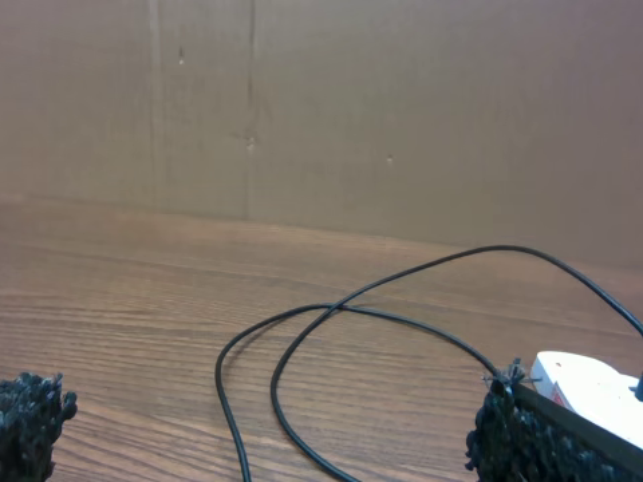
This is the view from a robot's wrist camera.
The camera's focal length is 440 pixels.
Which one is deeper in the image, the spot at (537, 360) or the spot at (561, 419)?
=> the spot at (537, 360)
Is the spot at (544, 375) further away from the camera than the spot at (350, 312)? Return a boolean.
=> false
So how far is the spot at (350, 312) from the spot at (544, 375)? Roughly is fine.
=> 7in
